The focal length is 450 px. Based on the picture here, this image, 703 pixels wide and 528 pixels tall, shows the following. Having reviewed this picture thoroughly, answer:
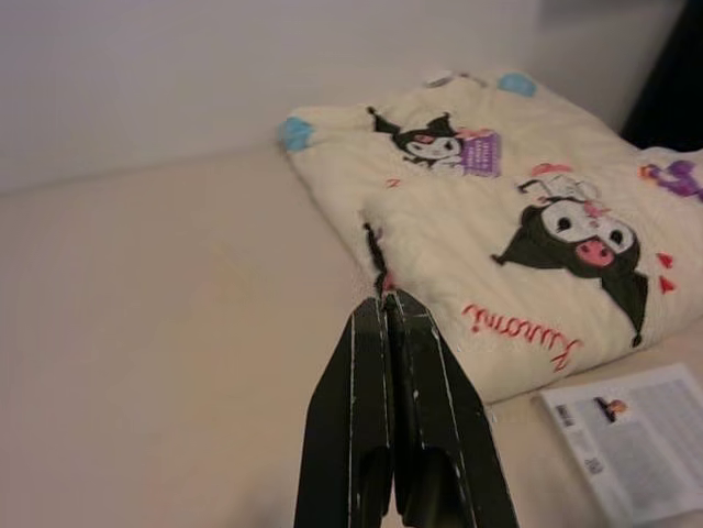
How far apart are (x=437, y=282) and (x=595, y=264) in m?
0.217

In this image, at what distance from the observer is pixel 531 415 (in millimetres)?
515

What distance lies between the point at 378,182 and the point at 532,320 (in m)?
0.355

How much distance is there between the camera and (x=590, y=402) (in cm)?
52.4

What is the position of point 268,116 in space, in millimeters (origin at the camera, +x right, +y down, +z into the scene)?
(-168, -290, 889)

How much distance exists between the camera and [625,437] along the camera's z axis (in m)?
0.499

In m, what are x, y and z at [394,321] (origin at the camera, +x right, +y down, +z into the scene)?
(0.008, 0.012, 0.090)

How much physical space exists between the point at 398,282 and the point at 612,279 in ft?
0.887

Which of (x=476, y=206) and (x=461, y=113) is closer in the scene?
(x=476, y=206)

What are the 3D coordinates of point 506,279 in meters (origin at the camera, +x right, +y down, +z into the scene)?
(0.186, 0.021, 0.545)

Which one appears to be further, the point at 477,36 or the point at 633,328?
the point at 477,36

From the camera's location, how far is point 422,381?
0.075 metres

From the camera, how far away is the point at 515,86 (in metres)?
1.004

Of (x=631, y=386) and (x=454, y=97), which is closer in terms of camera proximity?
(x=631, y=386)

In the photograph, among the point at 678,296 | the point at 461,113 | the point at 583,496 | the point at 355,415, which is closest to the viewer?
the point at 355,415

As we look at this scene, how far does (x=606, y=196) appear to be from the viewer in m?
0.657

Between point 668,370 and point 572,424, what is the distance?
0.168m

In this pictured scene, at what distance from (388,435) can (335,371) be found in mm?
16

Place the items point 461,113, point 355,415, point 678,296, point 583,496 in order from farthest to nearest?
point 461,113 > point 678,296 > point 583,496 > point 355,415

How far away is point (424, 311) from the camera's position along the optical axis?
93 millimetres

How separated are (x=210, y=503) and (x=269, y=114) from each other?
69.5cm

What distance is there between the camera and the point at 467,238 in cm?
58.3

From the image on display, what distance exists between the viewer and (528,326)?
0.510 meters
